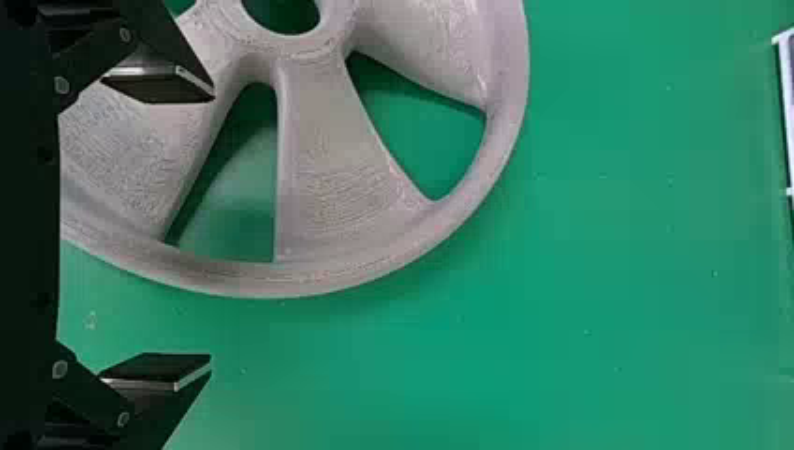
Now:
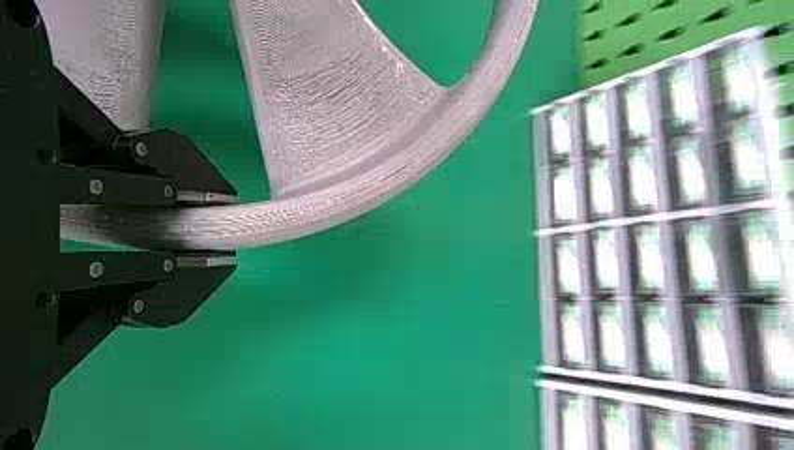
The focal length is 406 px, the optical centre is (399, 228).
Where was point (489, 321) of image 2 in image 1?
[720, 295]
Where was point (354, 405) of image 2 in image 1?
[563, 370]
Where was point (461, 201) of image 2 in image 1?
[676, 153]
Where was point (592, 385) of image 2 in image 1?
out of view
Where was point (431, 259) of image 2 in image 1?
[642, 219]
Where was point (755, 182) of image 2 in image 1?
out of view
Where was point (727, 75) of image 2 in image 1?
out of view
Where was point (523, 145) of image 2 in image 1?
[758, 82]
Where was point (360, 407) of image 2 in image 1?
[569, 373]
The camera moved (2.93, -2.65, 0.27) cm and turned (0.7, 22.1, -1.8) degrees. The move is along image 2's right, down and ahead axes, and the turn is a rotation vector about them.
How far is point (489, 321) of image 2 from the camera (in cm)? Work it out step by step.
Same point in image 1: (720, 295)
Lens distortion: small
Without the rotation = (720, 295) rotated by (-0.7, -22.1, 1.8) degrees = (516, 293)
Parallax in y = 293 - 321 = -28 px
Pixels from centre = 293 - 228 = 65 px
Depth = (focal length * move down - pixels from centre * move ahead) / parallax = (406 * (-2.65) - 65 * 0.27) / (-28) = (-1075.9 - 17.55) / (-28) = -1093.45 / (-28) = 39.1 cm
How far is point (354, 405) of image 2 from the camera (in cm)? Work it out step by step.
Same point in image 1: (563, 370)
Lens distortion: small
Without the rotation = (563, 370) rotated by (-0.7, -22.1, 1.8) degrees = (394, 368)
Parallax in x = 394 - 354 = 40 px
Pixels from centre = 394 - 399 = -5 px
Depth = (focal length * move right - pixels from centre * move ahead) / parallax = (406 * 2.93 - (-5) * 0.27) / 40 = (1189.58 - (-1.35)) / 40 = 1190.93 / 40 = 29.8 cm
